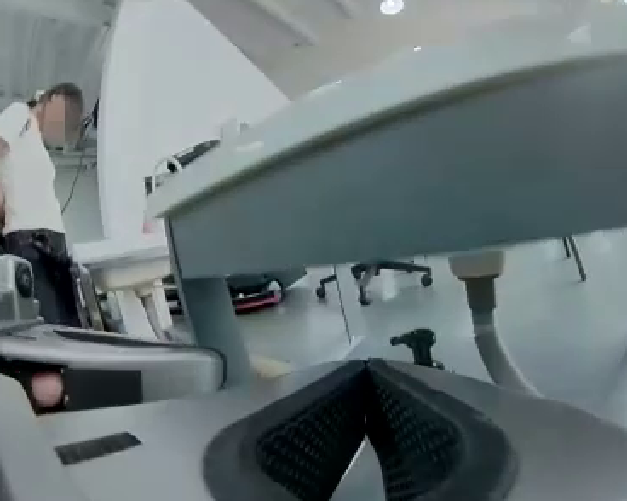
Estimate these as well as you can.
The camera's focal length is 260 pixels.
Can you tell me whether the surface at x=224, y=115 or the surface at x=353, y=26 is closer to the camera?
surface at x=224, y=115
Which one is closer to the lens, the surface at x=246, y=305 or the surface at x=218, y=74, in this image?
surface at x=246, y=305
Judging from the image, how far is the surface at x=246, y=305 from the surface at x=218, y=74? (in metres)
3.06
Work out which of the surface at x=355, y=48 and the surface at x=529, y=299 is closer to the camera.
surface at x=529, y=299
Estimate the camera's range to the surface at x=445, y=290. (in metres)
1.08
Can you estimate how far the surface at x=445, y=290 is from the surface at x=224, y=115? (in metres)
3.14
